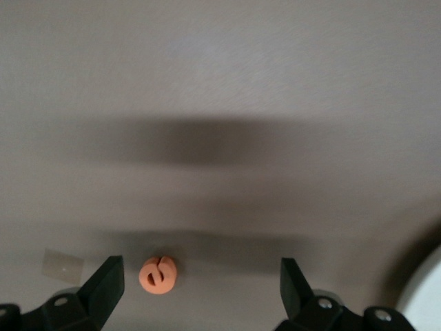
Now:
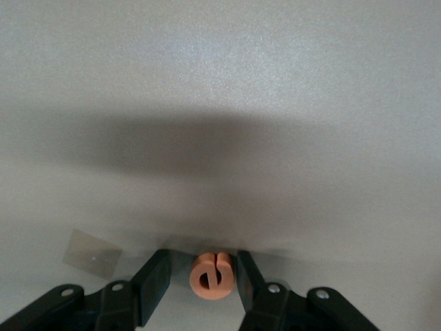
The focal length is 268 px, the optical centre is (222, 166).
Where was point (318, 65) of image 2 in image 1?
[210, 101]
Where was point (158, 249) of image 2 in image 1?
[109, 256]
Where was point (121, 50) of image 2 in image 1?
[59, 109]
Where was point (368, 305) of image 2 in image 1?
hidden
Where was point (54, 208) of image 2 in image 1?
[29, 233]
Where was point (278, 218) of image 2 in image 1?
[200, 225]
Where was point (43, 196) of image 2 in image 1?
[19, 225]
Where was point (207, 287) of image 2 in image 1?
[154, 284]
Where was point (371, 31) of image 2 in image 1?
[247, 70]
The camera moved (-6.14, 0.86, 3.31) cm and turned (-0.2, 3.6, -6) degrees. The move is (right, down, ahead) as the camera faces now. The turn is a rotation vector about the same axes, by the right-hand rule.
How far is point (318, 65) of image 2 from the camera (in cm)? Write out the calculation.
Same point in image 1: (210, 101)
Lens distortion: small
Without the rotation = (210, 101) rotated by (0.2, -3.6, 6) degrees = (200, 98)
Parallax in x = 200 - 318 = -118 px
Pixels from centre = 200 - 222 = -22 px
Depth = (focal length * move right - pixels from centre * move ahead) / parallax = (268 * (-6.14) - (-22) * 3.31) / (-118) = (-1645.52 - (-72.82)) / (-118) = -1572.7 / (-118) = 13.3 cm
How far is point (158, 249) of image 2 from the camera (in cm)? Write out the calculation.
Same point in image 1: (109, 256)
Lens distortion: small
Without the rotation = (109, 256) rotated by (0.2, -3.6, 6) degrees = (80, 244)
Parallax in x = 80 - 158 = -78 px
Pixels from centre = 80 - 222 = -142 px
Depth = (focal length * move right - pixels from centre * move ahead) / parallax = (268 * (-6.14) - (-142) * 3.31) / (-78) = (-1645.52 - (-470.02)) / (-78) = -1175.5 / (-78) = 15.1 cm
